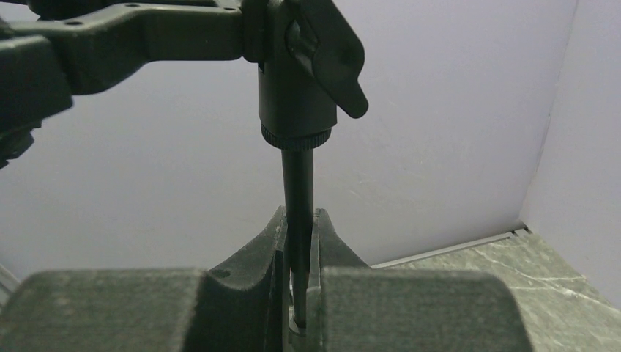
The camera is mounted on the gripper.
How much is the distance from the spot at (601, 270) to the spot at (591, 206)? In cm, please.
10.8 cm
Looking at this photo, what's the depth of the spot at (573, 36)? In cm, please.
49.0 cm
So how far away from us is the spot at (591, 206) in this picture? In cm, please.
52.0 cm
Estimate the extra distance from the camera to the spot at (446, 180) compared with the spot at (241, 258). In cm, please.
51.7 cm
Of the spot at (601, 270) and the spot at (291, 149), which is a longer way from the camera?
The spot at (601, 270)
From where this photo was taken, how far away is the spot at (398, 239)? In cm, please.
66.4 cm
